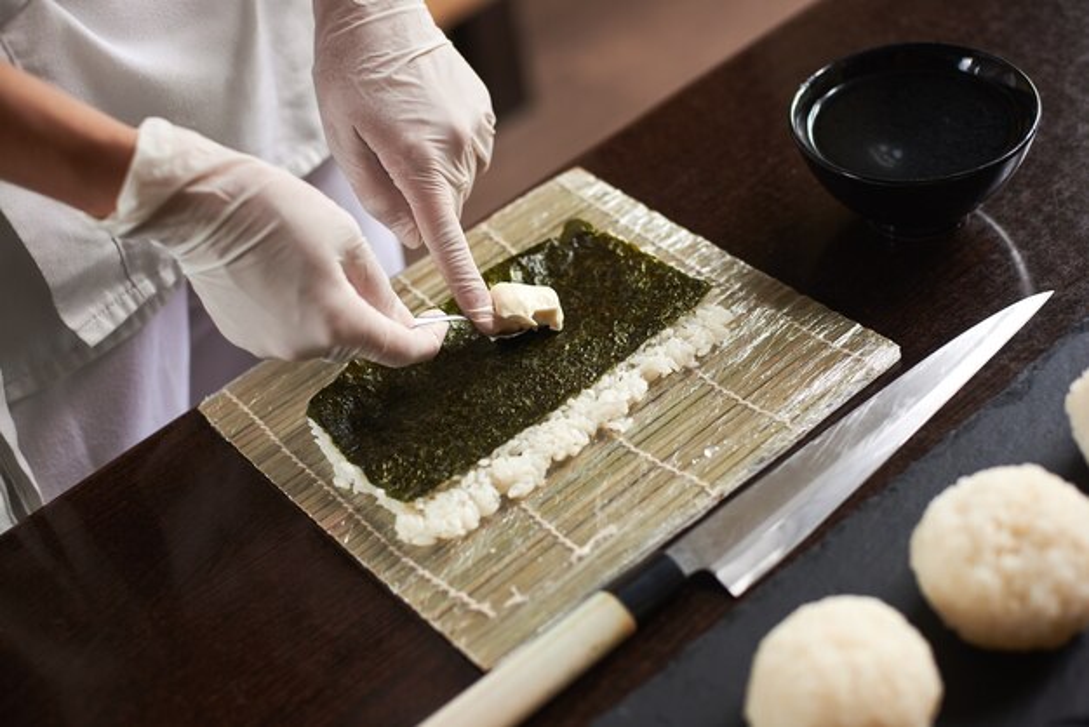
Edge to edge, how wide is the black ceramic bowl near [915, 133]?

Approximately 0.112 m.

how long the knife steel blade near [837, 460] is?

Approximately 0.187 m.

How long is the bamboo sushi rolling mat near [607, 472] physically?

Approximately 0.248 m.

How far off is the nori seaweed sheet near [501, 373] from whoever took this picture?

Approximately 0.825 m.

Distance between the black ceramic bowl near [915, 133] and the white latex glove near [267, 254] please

Approximately 0.308 m.

